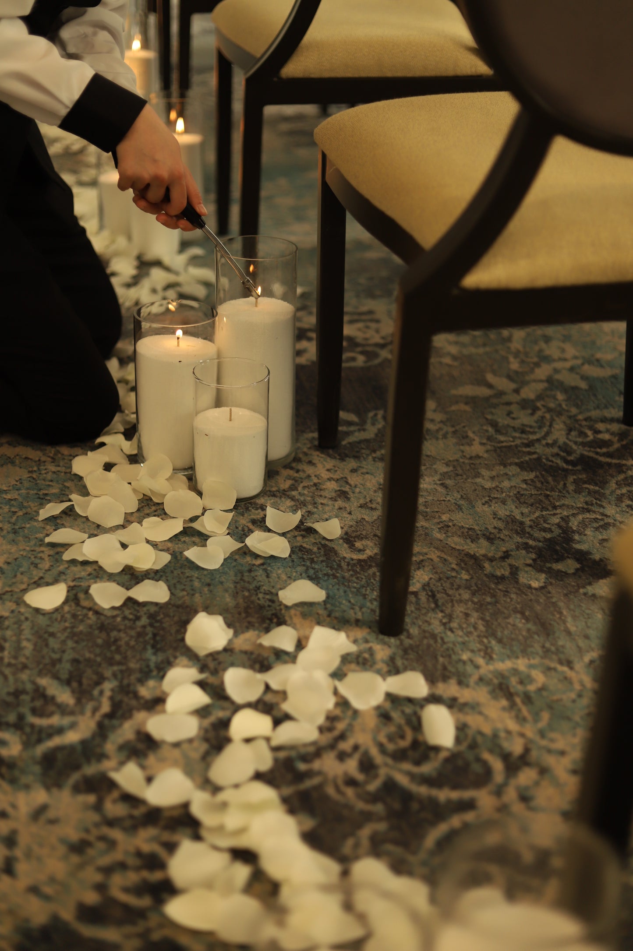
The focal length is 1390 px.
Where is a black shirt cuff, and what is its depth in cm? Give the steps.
Location: (103, 113)
Endpoints: (66, 131), (136, 94)
Span in pixels = √((136 − 66)² + (131 − 94)²) = 79 px
Physical span ≈ 9.5 cm
Distance = focal length × physical span ÷ span in pixels = 1390 × 9.5 ÷ 79 = 167.2 cm
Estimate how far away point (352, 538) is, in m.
1.684
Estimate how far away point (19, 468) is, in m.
1.798
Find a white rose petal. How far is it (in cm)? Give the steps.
Location: (195, 865)
Endpoints: (167, 873), (229, 856)
Span in pixels = √((229 − 167)² + (873 − 856)²) = 64 px
Physical span ≈ 5.8 cm
Distance = focal length × physical span ÷ span in pixels = 1390 × 5.8 ÷ 64 = 126.0 cm
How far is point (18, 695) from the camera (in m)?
1.431
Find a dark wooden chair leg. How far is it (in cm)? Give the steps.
Location: (404, 461)
Endpoints: (389, 635), (412, 296)
Span in pixels = √((412 − 389)² + (635 − 296)²) = 340 px
Physical span ≈ 35.1 cm
Distance = focal length × physical span ÷ span in pixels = 1390 × 35.1 ÷ 340 = 143.5 cm
